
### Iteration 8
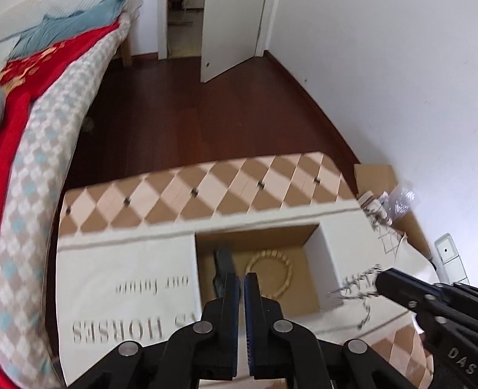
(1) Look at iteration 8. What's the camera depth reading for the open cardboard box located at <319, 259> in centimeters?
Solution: 31.6
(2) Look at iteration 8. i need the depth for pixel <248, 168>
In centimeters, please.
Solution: 45.8

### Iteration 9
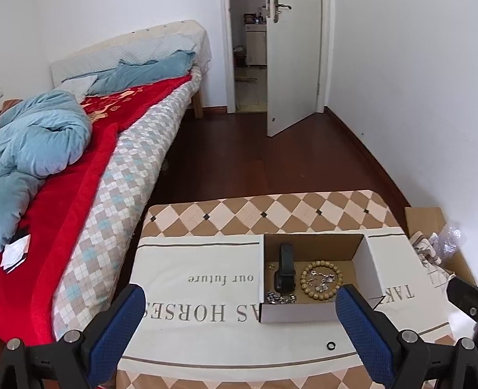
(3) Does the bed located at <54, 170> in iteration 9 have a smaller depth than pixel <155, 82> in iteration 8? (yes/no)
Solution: Yes
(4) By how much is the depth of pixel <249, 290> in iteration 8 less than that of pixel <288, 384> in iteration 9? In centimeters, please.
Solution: 13.8
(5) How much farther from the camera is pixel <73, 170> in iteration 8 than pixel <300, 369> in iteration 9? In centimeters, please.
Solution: 70.9
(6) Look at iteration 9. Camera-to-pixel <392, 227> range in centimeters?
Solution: 45.2
